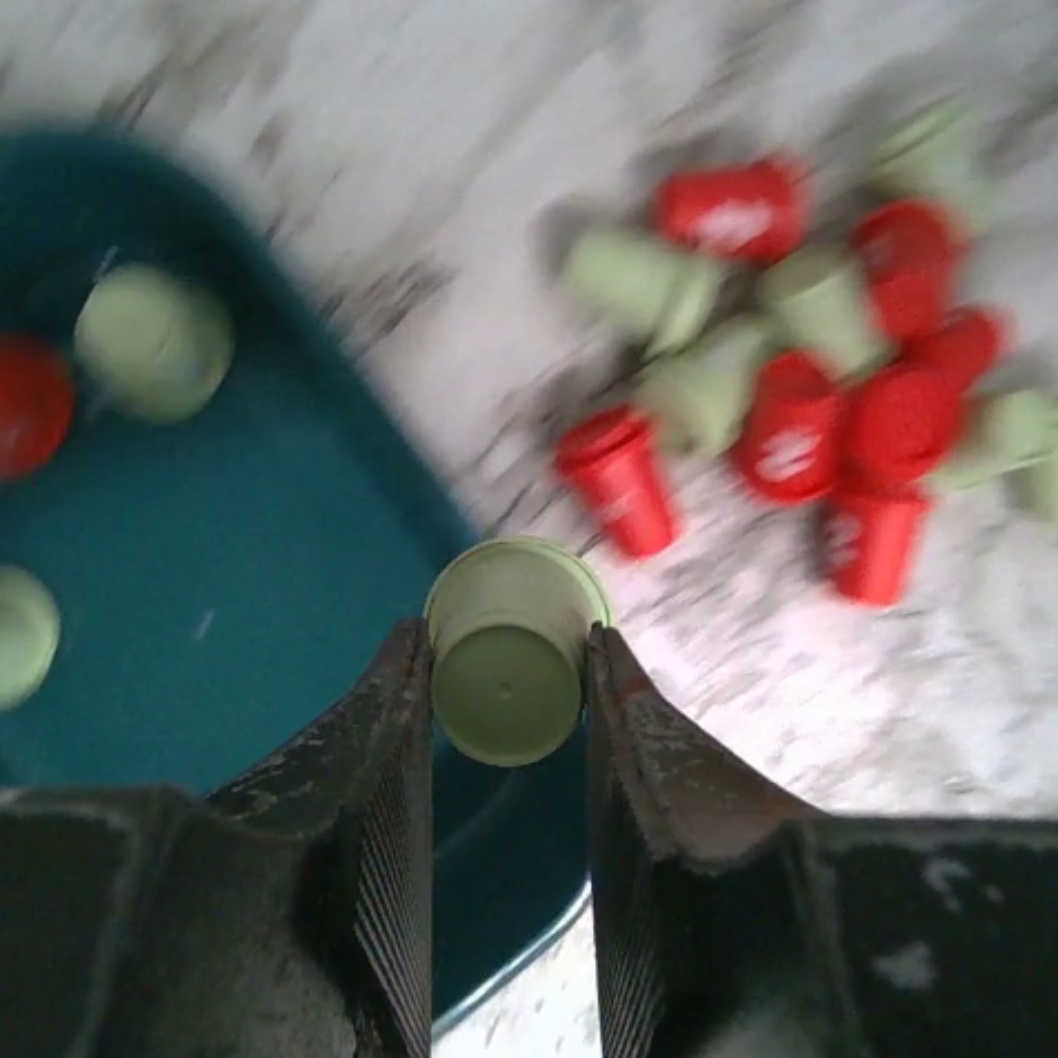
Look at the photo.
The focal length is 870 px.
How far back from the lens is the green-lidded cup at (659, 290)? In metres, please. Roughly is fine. 0.27m
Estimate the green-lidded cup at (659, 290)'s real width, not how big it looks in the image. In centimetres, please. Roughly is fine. 3cm
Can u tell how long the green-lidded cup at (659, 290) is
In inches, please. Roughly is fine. 2in
